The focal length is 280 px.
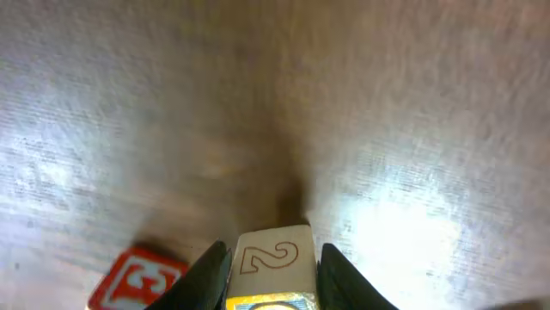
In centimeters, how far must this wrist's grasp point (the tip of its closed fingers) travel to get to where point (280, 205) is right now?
2.0

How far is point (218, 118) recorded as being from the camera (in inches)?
3.69

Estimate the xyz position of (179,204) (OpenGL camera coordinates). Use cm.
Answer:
(-3.7, -2.0, -10.9)

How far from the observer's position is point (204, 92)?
9.0 centimetres

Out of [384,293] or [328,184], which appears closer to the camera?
[328,184]

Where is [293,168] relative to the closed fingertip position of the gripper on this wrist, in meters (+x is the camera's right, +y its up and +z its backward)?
(0.008, 0.030, -0.005)

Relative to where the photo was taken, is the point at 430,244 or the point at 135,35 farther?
the point at 430,244

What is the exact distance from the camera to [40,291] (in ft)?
0.448

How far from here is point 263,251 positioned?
0.094 m

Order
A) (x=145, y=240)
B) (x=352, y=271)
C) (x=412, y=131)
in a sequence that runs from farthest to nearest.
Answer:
(x=145, y=240) > (x=412, y=131) > (x=352, y=271)

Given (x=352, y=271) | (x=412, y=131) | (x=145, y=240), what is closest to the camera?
(x=352, y=271)

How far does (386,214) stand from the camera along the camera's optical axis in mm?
106

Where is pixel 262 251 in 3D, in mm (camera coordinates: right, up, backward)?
(-3, -33, -94)

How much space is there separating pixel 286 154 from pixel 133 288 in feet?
0.264

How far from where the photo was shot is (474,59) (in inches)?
3.22

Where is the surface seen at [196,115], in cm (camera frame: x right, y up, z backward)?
(-2.6, 1.3, -9.4)

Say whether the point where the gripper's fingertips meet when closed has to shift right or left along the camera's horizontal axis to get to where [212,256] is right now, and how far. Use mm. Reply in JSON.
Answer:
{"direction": "left", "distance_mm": 17}

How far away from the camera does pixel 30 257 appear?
0.416ft

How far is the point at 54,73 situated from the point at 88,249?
77mm

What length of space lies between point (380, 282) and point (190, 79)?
11.3 centimetres

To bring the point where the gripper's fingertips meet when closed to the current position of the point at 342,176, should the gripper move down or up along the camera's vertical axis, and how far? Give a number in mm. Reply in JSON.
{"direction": "up", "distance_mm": 27}

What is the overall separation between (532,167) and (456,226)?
32 mm

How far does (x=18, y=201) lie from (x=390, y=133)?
148 millimetres

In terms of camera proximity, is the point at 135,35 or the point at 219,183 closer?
the point at 135,35

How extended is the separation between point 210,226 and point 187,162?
0.029 meters

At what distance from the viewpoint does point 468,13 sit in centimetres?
7.7

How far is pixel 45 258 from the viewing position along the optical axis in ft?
0.416
